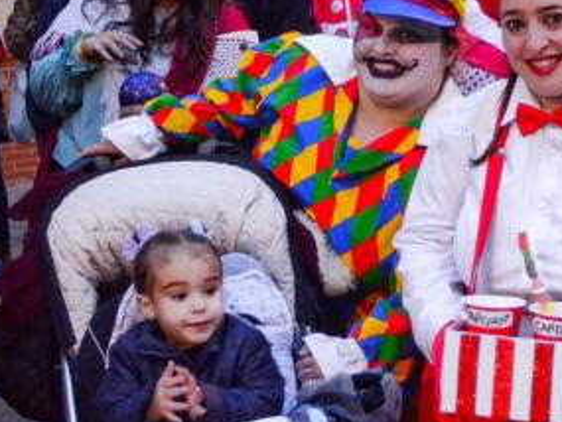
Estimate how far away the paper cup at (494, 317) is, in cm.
294.1
